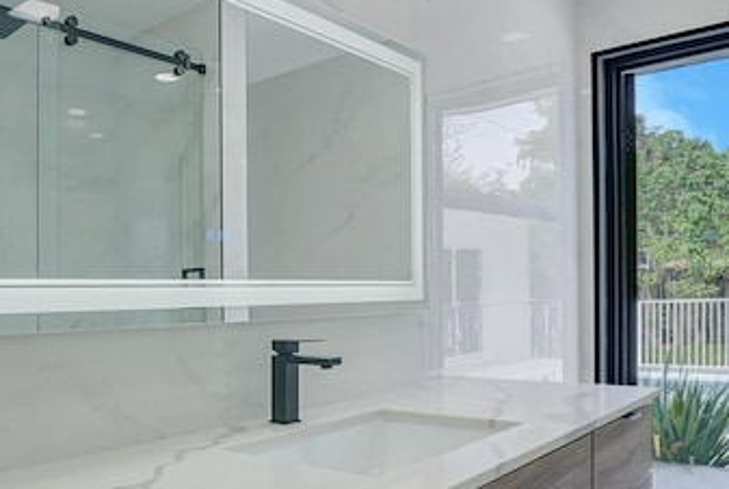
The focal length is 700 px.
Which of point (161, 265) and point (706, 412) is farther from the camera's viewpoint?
point (706, 412)

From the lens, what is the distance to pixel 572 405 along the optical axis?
1695 millimetres

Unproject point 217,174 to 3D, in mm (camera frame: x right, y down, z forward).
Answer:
(-304, -142, 1428)

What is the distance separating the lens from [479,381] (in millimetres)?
2095

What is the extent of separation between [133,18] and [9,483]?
32.0 inches

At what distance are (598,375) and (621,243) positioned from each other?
0.58 meters

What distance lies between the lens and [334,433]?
149 centimetres

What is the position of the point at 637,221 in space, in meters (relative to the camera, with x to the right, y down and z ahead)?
(1.16, -0.09, 3.12)

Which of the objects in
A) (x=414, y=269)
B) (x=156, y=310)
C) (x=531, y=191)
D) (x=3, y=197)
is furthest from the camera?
(x=531, y=191)

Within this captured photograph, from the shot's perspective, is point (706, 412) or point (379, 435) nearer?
point (379, 435)

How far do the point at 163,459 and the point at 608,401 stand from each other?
3.76ft

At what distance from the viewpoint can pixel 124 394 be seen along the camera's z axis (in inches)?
47.2

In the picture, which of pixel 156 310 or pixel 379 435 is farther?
pixel 379 435

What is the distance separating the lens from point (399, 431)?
1.60 metres

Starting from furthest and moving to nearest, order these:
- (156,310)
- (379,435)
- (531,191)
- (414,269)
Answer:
(531,191), (414,269), (379,435), (156,310)

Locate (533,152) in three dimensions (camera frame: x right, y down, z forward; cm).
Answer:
(62, -34, 272)

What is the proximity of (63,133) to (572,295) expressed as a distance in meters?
2.37

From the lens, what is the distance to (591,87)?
10.5ft

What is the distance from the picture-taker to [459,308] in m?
2.22

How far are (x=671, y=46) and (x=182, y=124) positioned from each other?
240 centimetres

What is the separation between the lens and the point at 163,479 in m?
0.98

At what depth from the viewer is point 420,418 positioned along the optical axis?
62.0 inches

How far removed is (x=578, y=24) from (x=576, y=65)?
0.19 m
